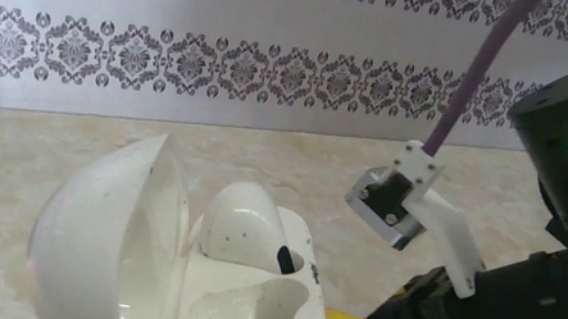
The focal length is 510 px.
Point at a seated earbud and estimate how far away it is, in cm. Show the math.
Position in the image: (241, 231)
Edges: (205, 213), (285, 233)
Span in the image = √((285 - 205)² + (233 - 213)²) = 82 px
Physical span ≈ 1.3 cm
Distance from the camera = focal length × physical span / span in the image = 510 × 1.3 / 82 = 8.1 cm
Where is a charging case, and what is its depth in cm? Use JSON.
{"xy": [130, 295], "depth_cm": 6.0}
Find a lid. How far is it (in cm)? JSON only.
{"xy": [107, 241], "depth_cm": 5.7}
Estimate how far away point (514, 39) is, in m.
0.64
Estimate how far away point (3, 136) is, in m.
0.47
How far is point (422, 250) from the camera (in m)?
0.47
